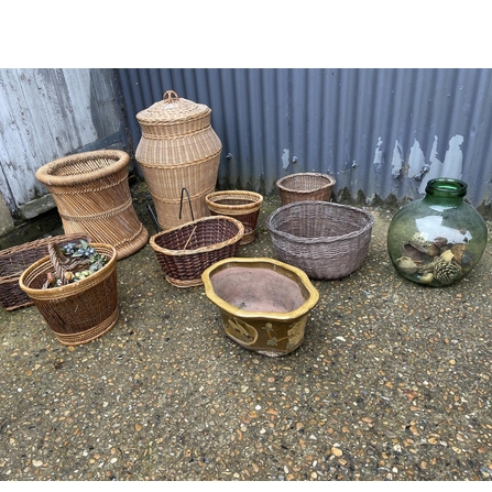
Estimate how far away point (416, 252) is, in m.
2.670
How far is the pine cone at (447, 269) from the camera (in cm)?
260.0
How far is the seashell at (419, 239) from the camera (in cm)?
260.4
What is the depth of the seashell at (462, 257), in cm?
257.0
